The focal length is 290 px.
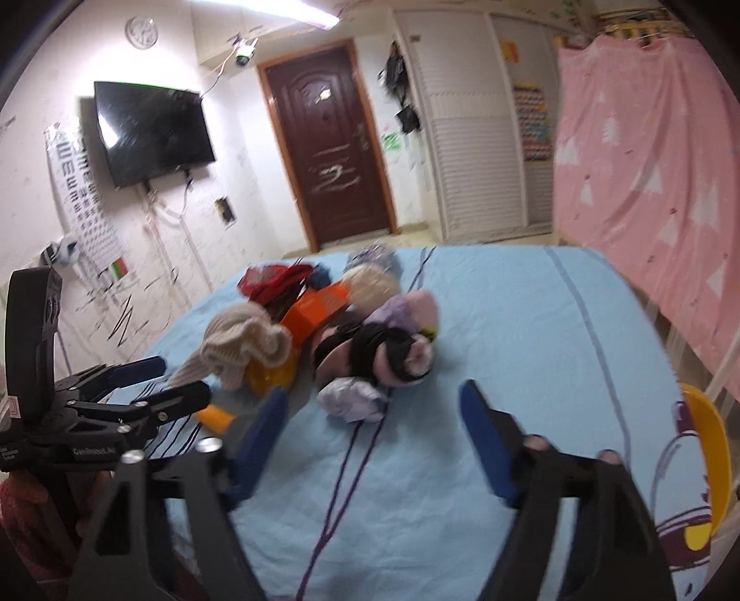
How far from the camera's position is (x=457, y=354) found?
20.6cm

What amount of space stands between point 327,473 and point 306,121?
9.081 ft

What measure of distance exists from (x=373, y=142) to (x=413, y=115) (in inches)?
26.15

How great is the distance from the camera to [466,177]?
1.883 metres

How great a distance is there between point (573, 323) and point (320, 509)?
0.769 feet

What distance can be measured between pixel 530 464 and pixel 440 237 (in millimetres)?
2342

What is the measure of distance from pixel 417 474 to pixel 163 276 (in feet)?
4.486

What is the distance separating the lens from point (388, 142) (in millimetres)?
2229

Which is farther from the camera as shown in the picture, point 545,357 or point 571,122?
point 571,122

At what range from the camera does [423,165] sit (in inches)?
79.02

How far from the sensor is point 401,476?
13.2 centimetres

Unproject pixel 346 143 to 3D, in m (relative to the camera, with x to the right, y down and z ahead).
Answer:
(-0.234, -1.584, 2.261)

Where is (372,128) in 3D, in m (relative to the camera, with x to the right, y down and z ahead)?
(0.004, -1.673, 2.151)

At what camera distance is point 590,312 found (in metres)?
0.202

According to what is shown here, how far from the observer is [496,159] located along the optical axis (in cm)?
179.5

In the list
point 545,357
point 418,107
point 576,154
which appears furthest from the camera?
point 418,107

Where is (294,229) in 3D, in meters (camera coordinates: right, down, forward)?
(-0.767, -0.854, 2.664)

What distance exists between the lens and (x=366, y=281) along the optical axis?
24.7 cm

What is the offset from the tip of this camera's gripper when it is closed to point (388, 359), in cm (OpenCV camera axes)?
(0.9, -1.1, 3.0)

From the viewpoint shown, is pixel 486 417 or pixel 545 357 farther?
pixel 545 357

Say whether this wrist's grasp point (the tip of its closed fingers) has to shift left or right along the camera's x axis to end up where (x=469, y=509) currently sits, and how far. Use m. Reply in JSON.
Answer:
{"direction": "right", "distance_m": 0.046}

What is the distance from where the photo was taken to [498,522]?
9.7cm

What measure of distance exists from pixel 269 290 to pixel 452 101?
6.873 ft

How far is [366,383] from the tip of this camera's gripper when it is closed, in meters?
0.045

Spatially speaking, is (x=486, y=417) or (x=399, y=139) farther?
(x=399, y=139)

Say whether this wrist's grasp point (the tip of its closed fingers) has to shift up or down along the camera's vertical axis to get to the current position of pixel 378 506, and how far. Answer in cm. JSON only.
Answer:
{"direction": "down", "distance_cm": 5.9}

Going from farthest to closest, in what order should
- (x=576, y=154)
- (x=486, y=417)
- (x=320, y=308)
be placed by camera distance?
1. (x=576, y=154)
2. (x=320, y=308)
3. (x=486, y=417)
